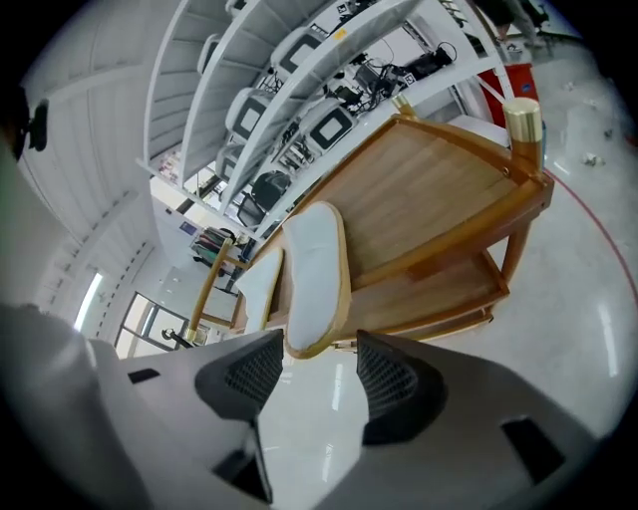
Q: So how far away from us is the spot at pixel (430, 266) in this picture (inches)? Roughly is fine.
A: 3
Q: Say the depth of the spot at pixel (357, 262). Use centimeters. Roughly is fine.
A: 14
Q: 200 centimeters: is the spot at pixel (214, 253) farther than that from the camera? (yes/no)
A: yes
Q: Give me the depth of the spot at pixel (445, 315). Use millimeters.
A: 207
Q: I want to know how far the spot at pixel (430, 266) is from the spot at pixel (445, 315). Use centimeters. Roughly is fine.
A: 21
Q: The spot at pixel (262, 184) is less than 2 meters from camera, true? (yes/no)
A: yes
